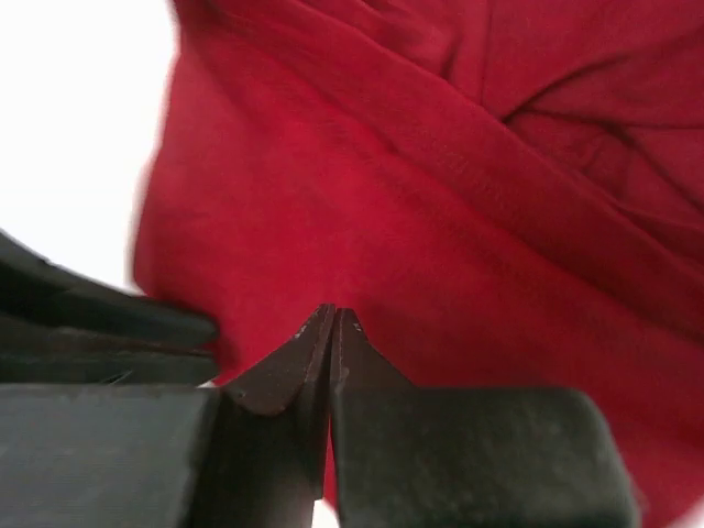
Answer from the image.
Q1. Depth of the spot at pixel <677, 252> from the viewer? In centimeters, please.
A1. 12.3 centimeters

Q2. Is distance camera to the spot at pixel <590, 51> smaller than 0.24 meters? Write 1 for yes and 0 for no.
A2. 1

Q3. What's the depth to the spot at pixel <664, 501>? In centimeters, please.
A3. 14.1 centimeters

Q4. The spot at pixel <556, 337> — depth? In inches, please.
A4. 5.8 inches

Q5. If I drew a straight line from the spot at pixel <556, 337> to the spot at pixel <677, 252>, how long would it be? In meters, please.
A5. 0.044 meters

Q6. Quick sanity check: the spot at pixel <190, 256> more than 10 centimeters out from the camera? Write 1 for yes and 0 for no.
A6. 1

